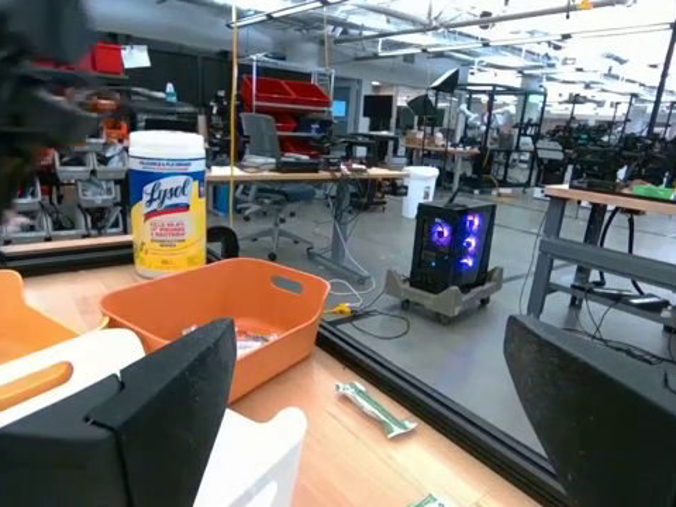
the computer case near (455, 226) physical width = 43.7cm
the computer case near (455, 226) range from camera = 240.4cm
